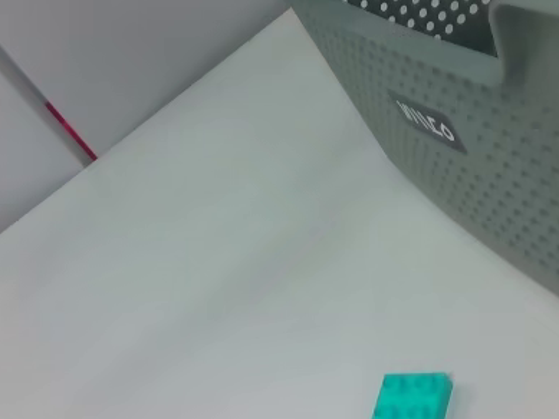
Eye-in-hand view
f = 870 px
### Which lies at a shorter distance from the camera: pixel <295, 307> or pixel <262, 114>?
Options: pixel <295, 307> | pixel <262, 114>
pixel <295, 307>

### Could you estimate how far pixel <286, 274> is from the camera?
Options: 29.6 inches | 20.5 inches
20.5 inches

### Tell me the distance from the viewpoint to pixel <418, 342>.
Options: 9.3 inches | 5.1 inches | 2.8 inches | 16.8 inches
16.8 inches

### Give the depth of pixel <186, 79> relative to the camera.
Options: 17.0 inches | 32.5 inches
32.5 inches

